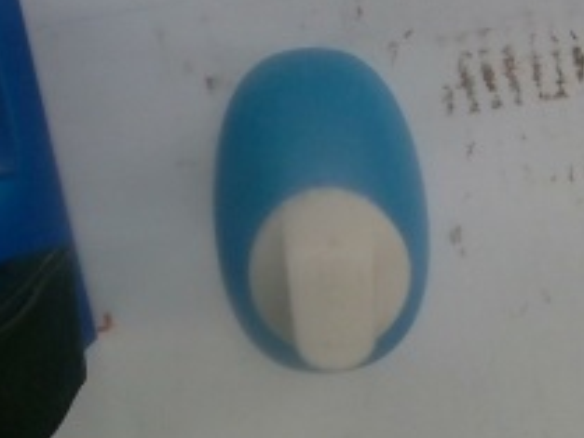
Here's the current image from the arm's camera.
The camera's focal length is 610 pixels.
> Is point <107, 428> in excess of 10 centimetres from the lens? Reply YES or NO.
YES
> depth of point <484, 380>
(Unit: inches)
12.8 inches
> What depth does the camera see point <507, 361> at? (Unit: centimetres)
32.2 centimetres
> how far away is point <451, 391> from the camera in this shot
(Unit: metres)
0.325 metres
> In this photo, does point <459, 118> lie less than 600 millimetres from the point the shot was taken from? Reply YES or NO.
YES
